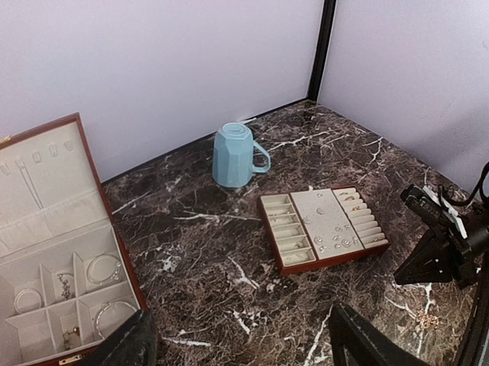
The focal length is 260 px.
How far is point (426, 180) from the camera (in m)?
0.582
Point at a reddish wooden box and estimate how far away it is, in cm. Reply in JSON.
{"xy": [61, 191], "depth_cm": 31.6}
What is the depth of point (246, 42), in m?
0.594
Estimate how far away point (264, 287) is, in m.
0.368
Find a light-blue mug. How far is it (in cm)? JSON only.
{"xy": [235, 155], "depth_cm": 47.0}
